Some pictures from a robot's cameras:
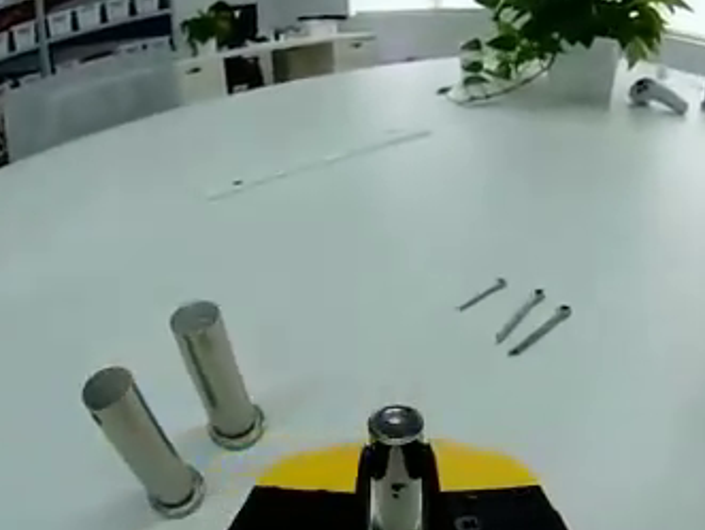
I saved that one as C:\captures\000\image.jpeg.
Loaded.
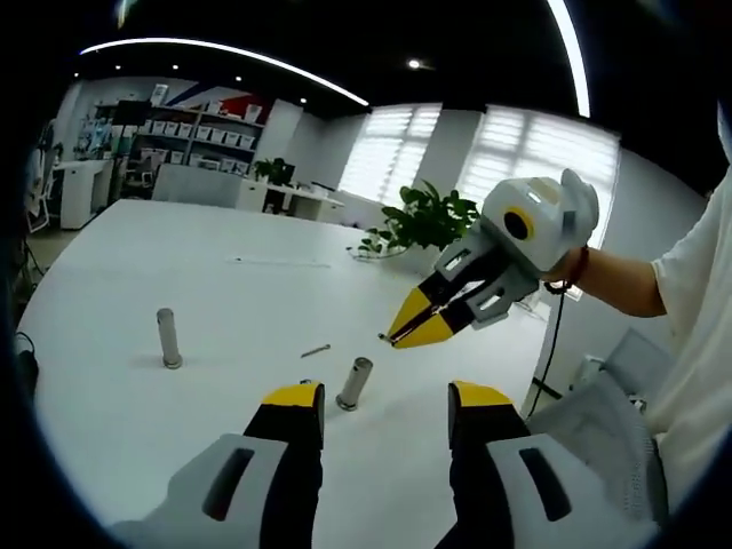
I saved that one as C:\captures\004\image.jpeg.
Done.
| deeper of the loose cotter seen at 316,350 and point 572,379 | point 572,379 |
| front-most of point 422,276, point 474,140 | point 422,276 |
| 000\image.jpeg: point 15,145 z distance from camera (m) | 0.77 |
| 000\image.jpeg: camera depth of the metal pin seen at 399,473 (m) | 0.11 |
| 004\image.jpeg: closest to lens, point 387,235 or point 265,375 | point 265,375 |
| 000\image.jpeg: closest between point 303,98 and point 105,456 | point 105,456 |
